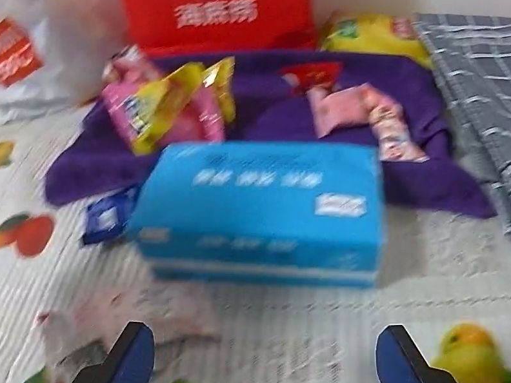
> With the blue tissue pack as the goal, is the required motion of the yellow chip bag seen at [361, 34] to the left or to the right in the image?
left
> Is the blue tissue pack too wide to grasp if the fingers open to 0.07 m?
yes
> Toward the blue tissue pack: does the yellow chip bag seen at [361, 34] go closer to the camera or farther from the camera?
closer
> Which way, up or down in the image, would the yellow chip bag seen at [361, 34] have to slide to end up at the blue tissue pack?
down
